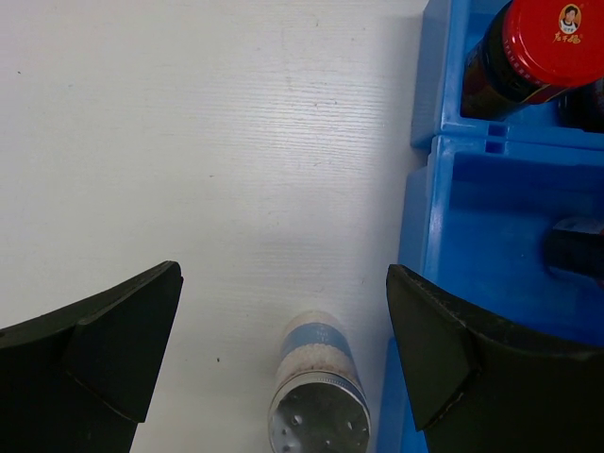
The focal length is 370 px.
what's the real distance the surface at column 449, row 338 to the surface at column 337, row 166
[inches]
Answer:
11 in.
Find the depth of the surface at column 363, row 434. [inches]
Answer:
8 in.
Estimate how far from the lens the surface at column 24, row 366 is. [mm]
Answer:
67 mm.
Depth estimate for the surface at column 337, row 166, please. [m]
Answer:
0.34 m.
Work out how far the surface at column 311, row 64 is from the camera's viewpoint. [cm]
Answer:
34 cm.
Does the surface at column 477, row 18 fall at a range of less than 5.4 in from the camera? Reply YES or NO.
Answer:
NO.
